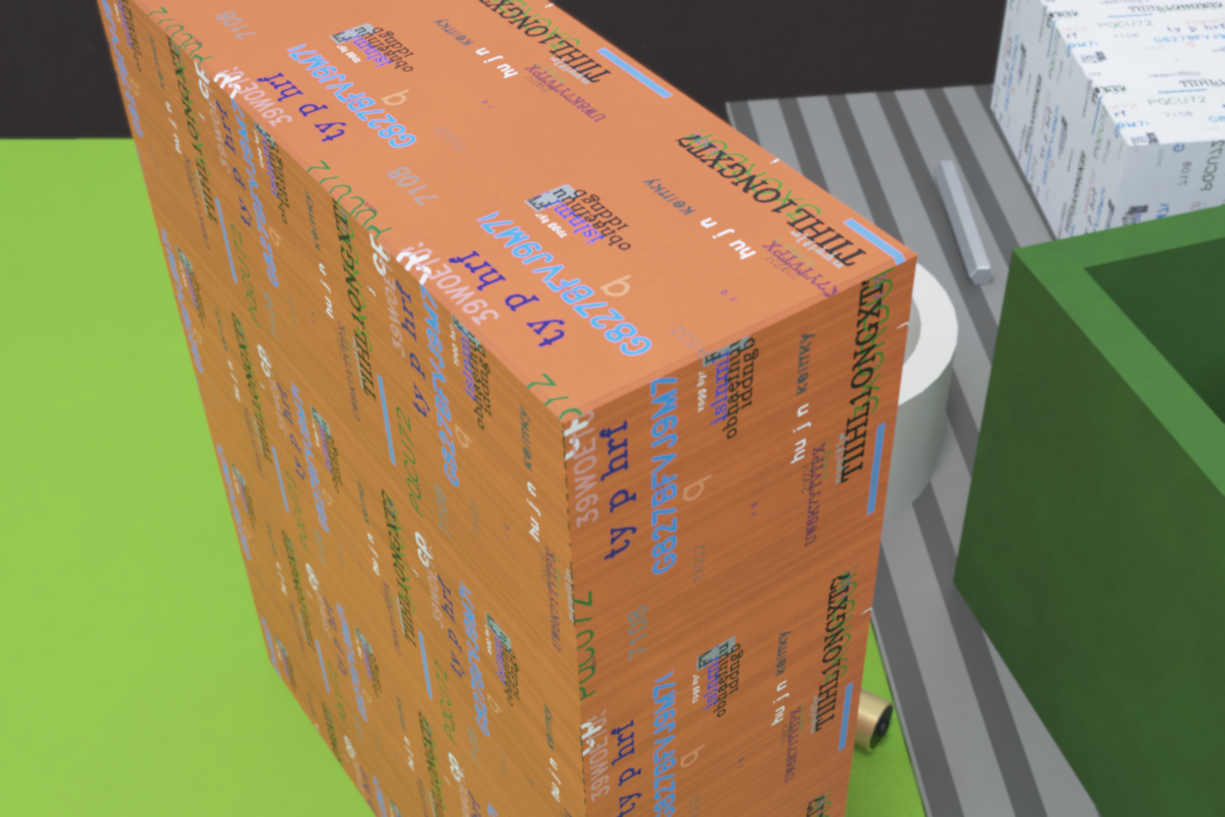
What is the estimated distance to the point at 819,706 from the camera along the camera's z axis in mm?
287

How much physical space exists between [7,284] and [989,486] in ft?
1.220

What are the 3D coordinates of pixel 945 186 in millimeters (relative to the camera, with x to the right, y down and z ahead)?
(128, -86, 606)

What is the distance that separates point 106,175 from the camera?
0.642 meters

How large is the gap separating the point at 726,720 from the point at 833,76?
2.455 feet

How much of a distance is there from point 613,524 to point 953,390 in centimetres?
32.8

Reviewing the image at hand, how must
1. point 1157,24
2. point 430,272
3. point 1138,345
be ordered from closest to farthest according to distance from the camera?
point 430,272 → point 1138,345 → point 1157,24

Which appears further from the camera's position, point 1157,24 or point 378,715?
point 1157,24

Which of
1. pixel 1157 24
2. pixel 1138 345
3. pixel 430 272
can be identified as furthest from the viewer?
pixel 1157 24

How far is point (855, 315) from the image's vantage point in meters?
0.226

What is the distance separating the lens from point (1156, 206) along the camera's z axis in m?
0.529

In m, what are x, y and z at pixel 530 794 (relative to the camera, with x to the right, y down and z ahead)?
(-0.015, 0.069, 0.282)

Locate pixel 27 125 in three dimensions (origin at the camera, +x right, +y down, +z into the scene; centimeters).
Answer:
(-37.3, -18.0, 100.6)

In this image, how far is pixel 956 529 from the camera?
18.86 inches

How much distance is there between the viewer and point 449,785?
330 mm

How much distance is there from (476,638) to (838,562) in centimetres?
6.3

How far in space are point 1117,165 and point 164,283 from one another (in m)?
0.342

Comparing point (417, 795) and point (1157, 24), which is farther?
point (1157, 24)

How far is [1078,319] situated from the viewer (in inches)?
14.28

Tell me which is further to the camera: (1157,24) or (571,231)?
(1157,24)

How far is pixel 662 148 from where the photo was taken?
24.8 cm

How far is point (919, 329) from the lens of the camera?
18.96 inches

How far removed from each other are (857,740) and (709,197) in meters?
0.221
